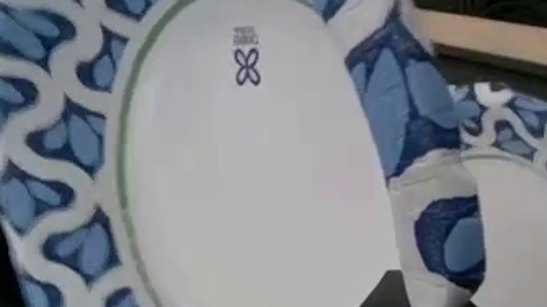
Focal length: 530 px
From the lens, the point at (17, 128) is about 0.196 metres away.
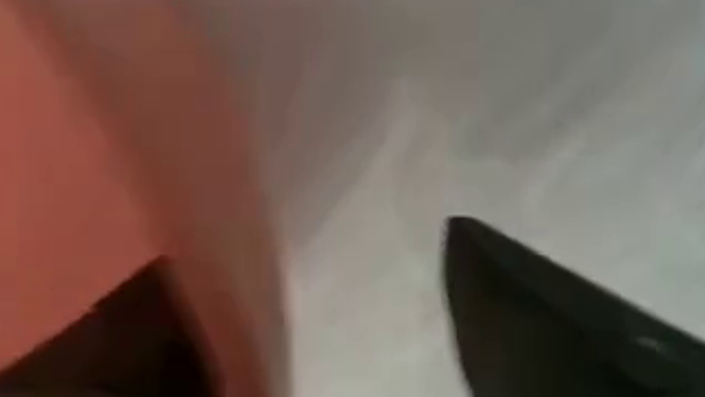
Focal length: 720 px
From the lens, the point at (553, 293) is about 0.082 metres away.
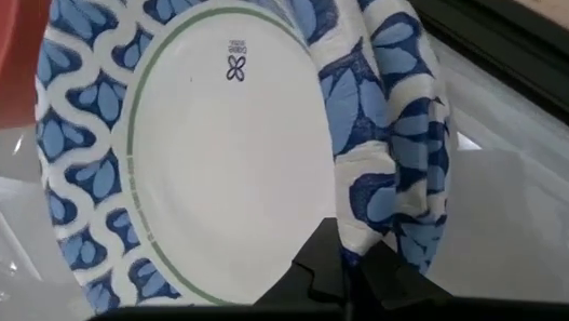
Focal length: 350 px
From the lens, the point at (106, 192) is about 0.181 metres away.
